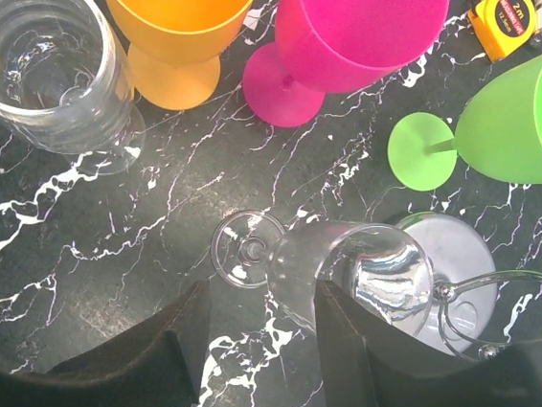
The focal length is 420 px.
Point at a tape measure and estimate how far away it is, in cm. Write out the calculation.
Pixel: (502, 18)
Edge pixels: (475, 31), (533, 31)
Size in pixels = 533 - 475 = 58 px
Actual size ~ 5.7 cm
Depth = focal length * actual size / size in pixels = 420 * 5.7 / 58 = 41.3 cm
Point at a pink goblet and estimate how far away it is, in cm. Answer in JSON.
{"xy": [347, 40], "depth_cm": 27.6}
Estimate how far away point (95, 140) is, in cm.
21.2
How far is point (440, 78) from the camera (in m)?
0.401
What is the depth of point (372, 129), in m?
0.386
